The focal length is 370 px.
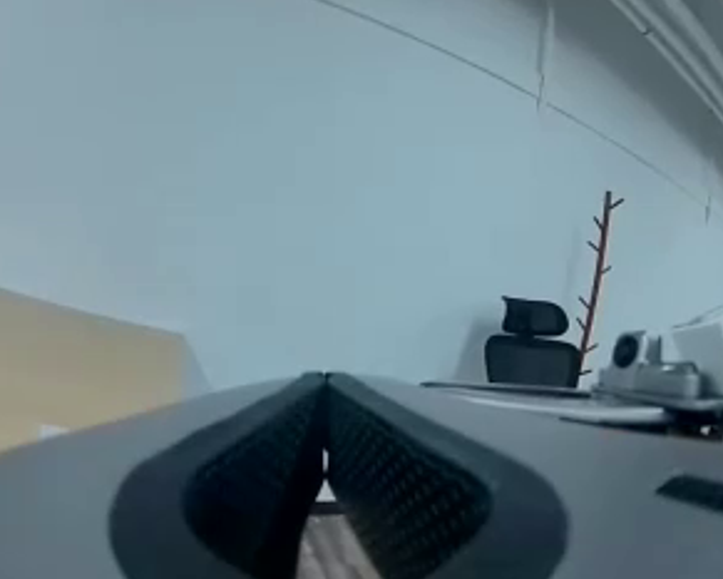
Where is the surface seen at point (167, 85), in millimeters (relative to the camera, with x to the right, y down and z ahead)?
(-657, -666, 1029)

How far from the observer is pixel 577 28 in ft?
5.64

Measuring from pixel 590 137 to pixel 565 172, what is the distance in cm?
32.8

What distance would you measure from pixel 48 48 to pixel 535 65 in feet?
7.16

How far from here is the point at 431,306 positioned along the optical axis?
1.63 metres

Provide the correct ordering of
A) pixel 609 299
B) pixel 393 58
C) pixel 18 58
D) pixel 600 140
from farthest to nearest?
pixel 609 299, pixel 600 140, pixel 393 58, pixel 18 58

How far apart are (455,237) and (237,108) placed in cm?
104.3

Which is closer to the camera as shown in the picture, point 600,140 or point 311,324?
point 311,324

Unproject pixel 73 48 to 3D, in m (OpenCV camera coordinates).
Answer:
(-0.977, -0.763, 0.863)

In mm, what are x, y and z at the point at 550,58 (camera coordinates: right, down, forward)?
(1057, -1167, 1662)

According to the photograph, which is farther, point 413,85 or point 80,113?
point 413,85

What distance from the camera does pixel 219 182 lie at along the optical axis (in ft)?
3.88

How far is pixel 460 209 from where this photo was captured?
62.74 inches

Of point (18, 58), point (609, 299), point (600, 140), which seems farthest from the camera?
point (609, 299)

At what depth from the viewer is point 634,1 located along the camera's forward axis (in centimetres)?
134.2

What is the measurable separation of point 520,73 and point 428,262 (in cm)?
106.4

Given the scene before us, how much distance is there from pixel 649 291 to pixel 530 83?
1.76 m

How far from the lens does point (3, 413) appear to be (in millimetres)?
510

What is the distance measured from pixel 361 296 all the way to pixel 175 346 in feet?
2.31

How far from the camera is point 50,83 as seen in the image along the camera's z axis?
2.844 ft

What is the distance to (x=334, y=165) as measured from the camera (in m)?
1.33

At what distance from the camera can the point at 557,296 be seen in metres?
1.96
